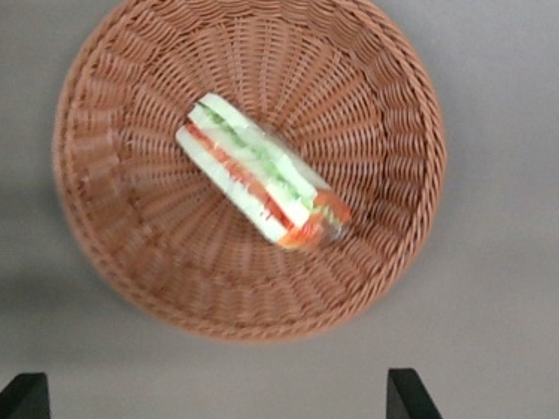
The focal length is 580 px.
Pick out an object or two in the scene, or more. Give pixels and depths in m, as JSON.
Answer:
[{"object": "triangular wedge sandwich", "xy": [266, 172], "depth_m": 0.391}, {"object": "round reddish-brown wicker basket", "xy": [118, 72], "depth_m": 0.441}]

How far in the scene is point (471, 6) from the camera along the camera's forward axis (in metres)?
0.455

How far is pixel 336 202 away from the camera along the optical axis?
0.407 metres

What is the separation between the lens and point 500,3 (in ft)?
1.489

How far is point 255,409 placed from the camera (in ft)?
1.827

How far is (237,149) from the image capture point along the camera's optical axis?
41.3 cm

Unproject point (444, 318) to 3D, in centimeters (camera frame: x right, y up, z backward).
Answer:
(15.2, -9.9, -53.0)

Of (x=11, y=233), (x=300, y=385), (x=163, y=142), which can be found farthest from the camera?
(x=300, y=385)

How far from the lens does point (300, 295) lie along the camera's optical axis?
487mm

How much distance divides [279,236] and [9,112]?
0.872 feet

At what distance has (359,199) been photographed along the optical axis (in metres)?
0.485

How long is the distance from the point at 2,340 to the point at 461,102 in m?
0.461

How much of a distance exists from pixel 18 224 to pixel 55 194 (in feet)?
0.144

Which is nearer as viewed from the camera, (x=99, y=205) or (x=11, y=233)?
(x=99, y=205)

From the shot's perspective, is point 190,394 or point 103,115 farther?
point 190,394

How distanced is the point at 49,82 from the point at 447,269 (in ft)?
1.235

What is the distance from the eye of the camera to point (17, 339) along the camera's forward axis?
1.763 feet

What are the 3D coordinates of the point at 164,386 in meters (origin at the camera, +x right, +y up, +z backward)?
(-0.107, -0.166, -0.551)
